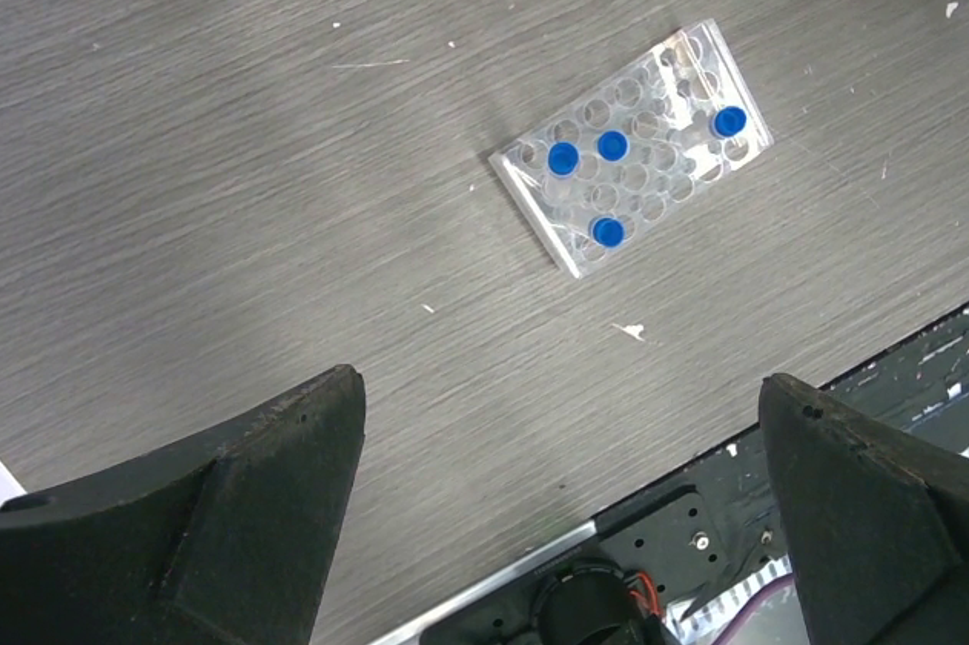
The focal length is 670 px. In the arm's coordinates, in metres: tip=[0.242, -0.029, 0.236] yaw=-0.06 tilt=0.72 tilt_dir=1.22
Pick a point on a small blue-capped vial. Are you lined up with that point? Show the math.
Small blue-capped vial: pixel (564, 155)
Spot straight below the gripper: (465, 255)
Gap right in the picture ≈ 0.036 m
Gap up in the picture ≈ 0.051 m
Picture right, in the arm's axes = (cos(yaw), sin(yaw)) = (cos(-0.06), sin(-0.06)) = (0.998, -0.060)
Picture up, in the arm's axes = (-sin(yaw), cos(yaw)) = (0.060, 0.998)
Move = gap right × picture right + gap up × picture up = 0.036 × (0.998, -0.060) + 0.051 × (0.060, 0.998) = (0.039, 0.049) m
Goal = tip + move = (0.242, -0.029) + (0.039, 0.049) = (0.281, 0.020) m
Length of the move = √(0.039² + 0.049²) = 0.063 m
Lined up (within 0.02 m)? 0.063 ≥ 0.02, so no
